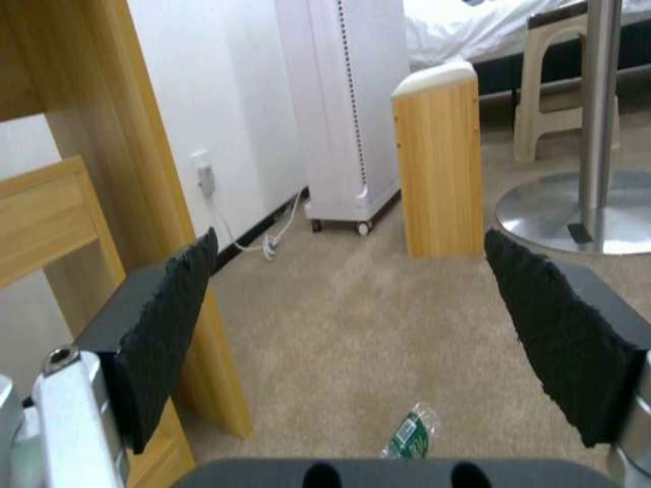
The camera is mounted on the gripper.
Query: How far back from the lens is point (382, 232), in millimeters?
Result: approx. 1307 mm
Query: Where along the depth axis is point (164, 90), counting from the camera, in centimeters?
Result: approx. 122.3 cm
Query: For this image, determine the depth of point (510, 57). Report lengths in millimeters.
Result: approx. 1886 mm
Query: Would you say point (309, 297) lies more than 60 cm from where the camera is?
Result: yes
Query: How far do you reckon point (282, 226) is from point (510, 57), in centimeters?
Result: approx. 150.8 cm
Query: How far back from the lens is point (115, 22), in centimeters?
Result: approx. 47.1 cm
